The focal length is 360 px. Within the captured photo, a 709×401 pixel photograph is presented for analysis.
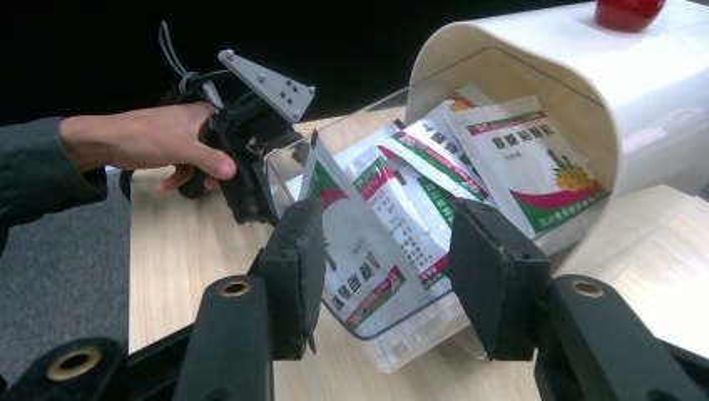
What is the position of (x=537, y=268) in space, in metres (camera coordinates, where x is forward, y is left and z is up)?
(0.071, -0.036, -0.013)

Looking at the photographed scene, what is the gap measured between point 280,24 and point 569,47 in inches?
18.57

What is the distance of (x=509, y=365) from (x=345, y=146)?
19.9cm

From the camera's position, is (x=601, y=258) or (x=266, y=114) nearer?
(x=601, y=258)

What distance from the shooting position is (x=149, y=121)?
293 mm

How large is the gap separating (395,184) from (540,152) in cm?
8.2

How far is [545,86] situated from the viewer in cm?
20.9

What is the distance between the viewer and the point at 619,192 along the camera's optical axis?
5.40 inches

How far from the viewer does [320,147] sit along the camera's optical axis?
15.5 centimetres

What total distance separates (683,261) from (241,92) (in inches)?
17.45

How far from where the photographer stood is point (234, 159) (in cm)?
29.0

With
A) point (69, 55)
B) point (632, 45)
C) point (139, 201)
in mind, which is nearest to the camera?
point (632, 45)

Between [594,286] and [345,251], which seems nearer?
[594,286]

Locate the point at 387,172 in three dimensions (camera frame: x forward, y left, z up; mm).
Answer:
(173, -16, 13)

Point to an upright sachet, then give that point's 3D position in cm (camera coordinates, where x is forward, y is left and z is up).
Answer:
(360, 243), at (15.1, -0.3, -1.8)

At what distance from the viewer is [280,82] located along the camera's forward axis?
287mm

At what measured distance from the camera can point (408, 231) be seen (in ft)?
0.537

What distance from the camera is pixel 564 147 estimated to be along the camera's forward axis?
0.195 metres
